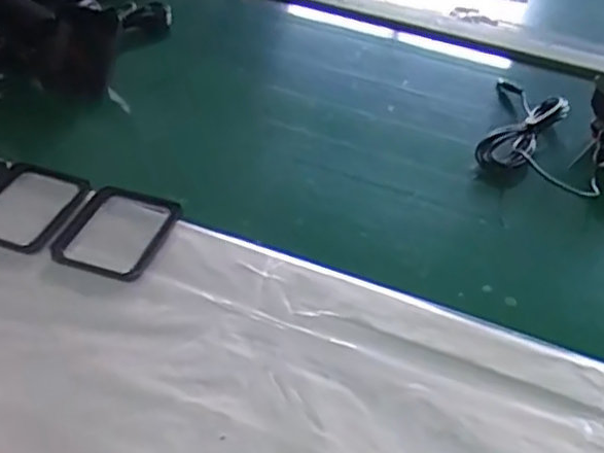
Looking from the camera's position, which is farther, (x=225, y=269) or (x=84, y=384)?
(x=225, y=269)

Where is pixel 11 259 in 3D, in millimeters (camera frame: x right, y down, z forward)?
(-202, 23, 509)

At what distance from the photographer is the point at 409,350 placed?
46.6cm

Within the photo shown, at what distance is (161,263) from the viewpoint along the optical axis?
0.513 m

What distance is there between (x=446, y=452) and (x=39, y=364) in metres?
0.249

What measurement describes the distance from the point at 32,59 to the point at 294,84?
263mm

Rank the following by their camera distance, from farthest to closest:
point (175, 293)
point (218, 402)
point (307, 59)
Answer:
point (307, 59) > point (175, 293) > point (218, 402)

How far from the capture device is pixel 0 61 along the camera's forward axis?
0.698 metres

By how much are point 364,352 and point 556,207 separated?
254mm

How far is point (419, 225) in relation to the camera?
0.575m

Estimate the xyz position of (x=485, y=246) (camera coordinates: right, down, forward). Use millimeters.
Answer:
(144, 16, 563)

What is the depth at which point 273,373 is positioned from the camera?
44.3 centimetres

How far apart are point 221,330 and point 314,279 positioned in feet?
0.256

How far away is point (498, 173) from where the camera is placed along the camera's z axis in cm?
65.1

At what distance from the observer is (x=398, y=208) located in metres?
0.587

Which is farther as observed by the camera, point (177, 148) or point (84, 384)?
point (177, 148)

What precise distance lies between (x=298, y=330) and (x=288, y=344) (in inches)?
0.56

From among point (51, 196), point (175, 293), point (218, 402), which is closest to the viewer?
point (218, 402)

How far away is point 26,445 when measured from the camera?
1.307ft

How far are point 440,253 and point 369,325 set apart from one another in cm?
10.7

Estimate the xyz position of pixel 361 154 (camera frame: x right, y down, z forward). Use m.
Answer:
(0.054, -0.065, 0.650)

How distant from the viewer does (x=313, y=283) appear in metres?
0.502
